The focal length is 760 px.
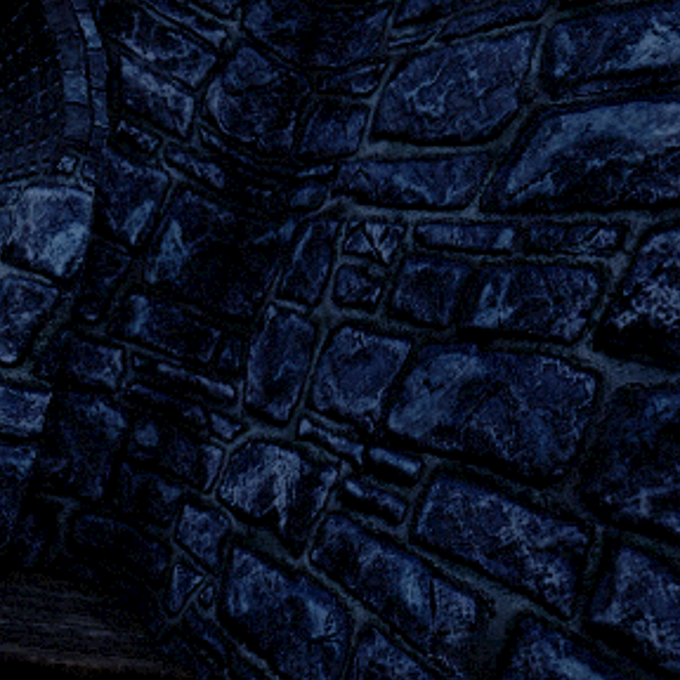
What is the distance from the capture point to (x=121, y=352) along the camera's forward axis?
5.61 meters

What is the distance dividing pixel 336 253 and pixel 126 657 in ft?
9.67

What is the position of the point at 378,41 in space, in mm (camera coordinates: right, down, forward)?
(204, -2005, 5637)

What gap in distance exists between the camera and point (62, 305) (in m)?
5.03

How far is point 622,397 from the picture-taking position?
11.0 ft

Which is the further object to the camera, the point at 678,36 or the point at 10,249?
the point at 10,249

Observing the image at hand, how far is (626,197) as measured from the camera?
3.72 metres

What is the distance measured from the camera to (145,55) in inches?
214

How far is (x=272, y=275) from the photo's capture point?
222 inches

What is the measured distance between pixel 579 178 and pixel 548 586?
1.92m

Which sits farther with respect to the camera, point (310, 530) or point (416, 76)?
point (416, 76)

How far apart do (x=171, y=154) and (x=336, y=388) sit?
7.48ft

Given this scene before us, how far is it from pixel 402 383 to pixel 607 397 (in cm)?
118

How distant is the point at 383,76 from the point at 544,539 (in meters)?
3.39

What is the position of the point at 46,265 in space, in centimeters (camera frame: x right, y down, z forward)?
(-199, -49, 492)

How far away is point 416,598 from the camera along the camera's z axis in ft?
12.1

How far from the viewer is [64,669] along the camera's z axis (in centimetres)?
393

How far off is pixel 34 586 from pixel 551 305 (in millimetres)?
3816

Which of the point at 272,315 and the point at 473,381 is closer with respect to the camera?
the point at 473,381

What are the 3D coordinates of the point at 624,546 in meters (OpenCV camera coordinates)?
(1.09, 0.83, 3.11)

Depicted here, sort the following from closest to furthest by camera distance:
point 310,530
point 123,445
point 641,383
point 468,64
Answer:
point 641,383
point 310,530
point 468,64
point 123,445

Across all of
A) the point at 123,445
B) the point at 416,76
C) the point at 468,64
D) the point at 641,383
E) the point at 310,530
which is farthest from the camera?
the point at 123,445

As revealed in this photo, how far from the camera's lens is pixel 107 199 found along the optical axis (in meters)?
5.40
